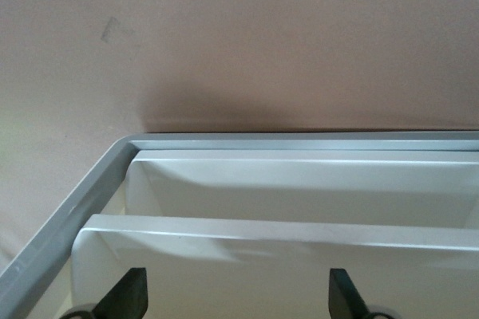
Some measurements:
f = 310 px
left-right and up-down from the gripper axis to the white drawer fronts at <303, 249> (mm): 34 to the right, then 20 up
